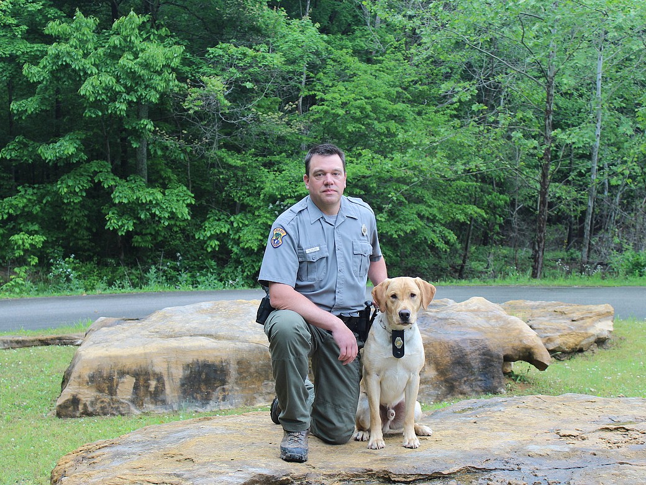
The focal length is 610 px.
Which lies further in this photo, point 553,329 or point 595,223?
point 595,223

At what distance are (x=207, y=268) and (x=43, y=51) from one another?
24.3ft

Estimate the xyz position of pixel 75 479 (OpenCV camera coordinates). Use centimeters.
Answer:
(-137, 131, 342)

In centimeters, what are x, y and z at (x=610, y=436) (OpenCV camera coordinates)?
(188, 126, 398)

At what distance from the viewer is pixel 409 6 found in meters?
20.6

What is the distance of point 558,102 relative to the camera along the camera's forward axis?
68.4 feet

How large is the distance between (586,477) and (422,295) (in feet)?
4.42

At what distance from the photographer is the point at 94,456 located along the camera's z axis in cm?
380

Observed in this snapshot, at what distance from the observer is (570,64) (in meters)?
16.6

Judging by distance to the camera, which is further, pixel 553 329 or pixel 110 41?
pixel 110 41

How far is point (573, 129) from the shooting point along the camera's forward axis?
17054 millimetres

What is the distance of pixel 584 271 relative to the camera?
19.0m

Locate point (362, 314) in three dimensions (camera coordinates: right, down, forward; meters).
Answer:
(0.27, 0.49, 4.16)

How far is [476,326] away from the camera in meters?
7.44

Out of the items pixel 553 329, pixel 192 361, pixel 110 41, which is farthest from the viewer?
pixel 110 41

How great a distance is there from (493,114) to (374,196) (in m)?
5.23

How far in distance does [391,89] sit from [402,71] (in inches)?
63.2

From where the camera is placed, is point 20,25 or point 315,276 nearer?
point 315,276

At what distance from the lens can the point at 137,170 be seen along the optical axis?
18301mm

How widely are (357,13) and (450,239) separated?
1122cm

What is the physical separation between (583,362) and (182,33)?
16046 millimetres

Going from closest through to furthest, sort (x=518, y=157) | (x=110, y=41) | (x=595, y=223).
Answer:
(x=110, y=41) → (x=518, y=157) → (x=595, y=223)

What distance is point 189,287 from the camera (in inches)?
647
